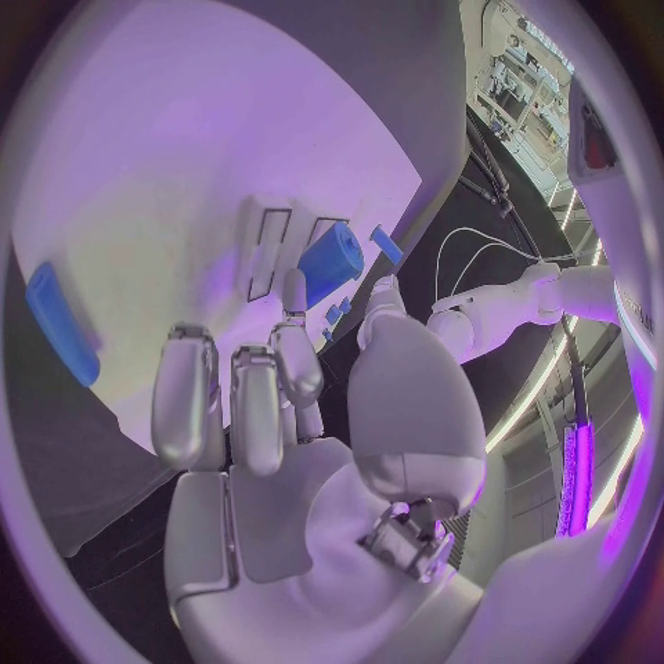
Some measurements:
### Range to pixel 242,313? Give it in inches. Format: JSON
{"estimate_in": 5.7}

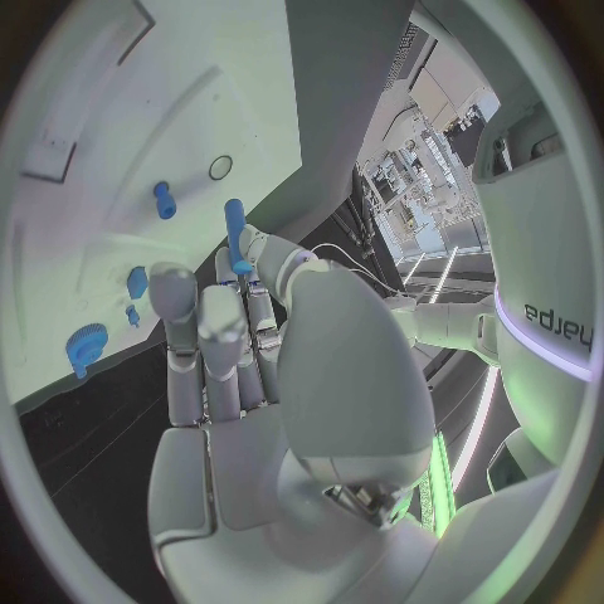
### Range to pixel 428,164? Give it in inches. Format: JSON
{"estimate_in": 67.9}

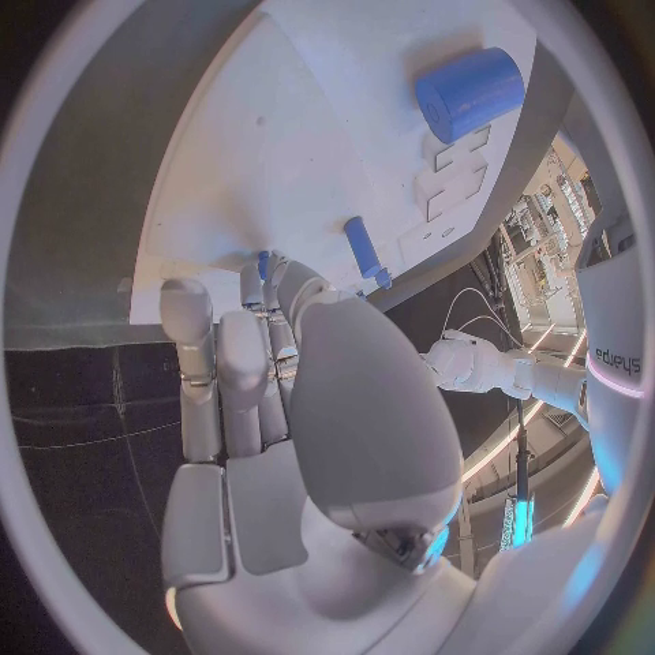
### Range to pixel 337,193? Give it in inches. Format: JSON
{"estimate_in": 4.8}

